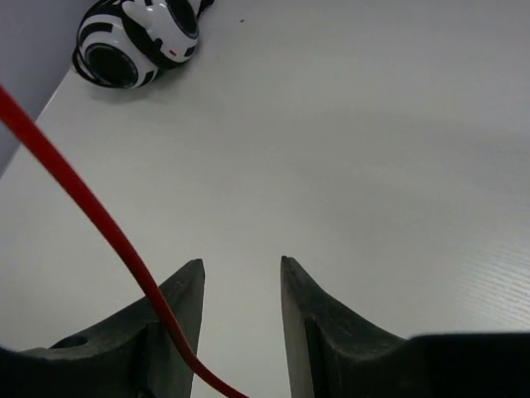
60 centimeters forward along the gripper axis — would that still leave it short of the black-and-white headphones at pixel (139, 32)?
A. Yes
B. No
=> B
In this picture, the black-and-white headphones at pixel (139, 32) is left of the gripper or right?
A. left
B. right
=> A
